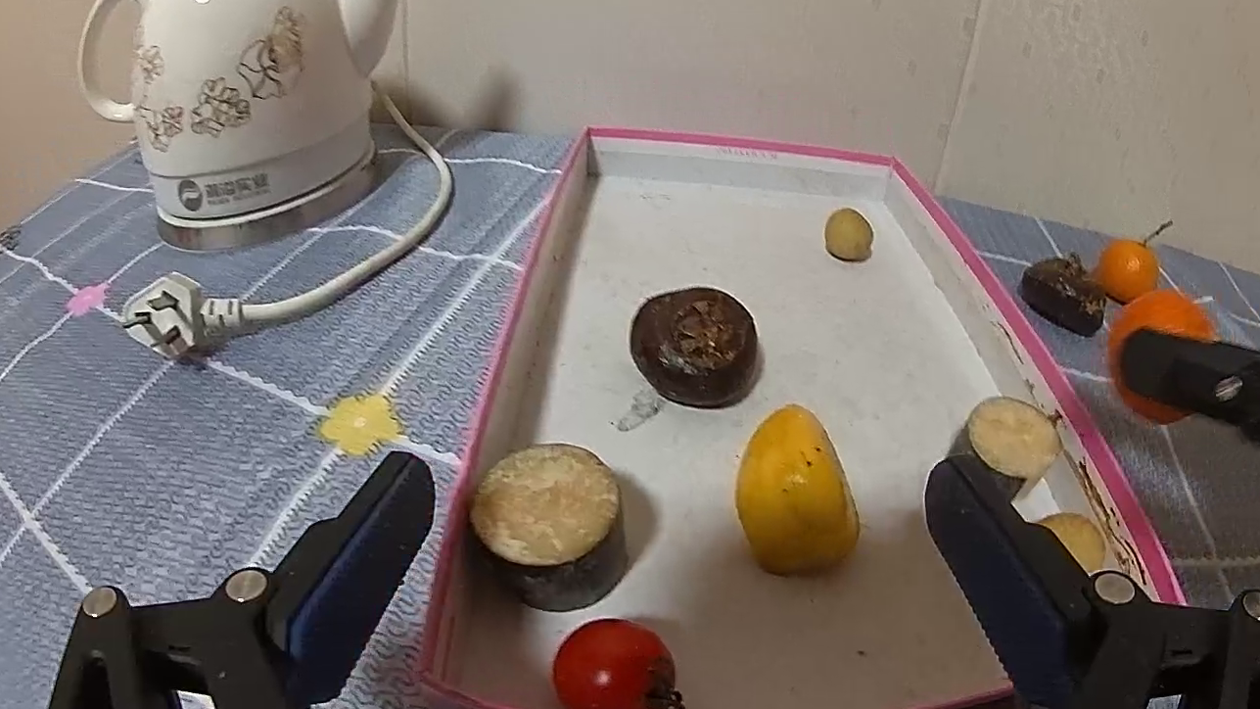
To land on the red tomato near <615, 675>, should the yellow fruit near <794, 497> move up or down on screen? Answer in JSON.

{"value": "down"}

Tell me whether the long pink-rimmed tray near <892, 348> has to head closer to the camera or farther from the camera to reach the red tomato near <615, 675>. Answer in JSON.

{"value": "closer"}

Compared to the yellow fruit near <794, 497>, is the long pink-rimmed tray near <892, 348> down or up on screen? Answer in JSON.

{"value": "up"}

